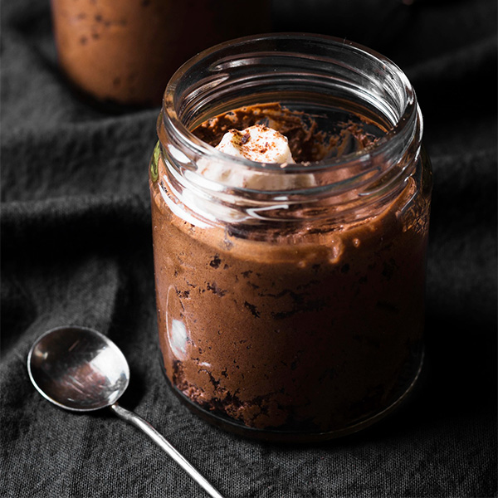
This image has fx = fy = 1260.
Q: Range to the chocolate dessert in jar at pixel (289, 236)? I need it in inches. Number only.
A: 11.6
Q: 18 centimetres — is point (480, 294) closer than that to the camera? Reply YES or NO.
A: NO
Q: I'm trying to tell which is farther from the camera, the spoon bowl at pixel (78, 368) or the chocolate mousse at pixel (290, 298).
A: spoon bowl
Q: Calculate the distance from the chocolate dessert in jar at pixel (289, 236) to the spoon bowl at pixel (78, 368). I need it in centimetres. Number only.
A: 9.0
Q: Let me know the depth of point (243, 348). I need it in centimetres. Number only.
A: 31.2
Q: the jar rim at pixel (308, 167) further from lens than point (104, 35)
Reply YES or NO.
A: NO
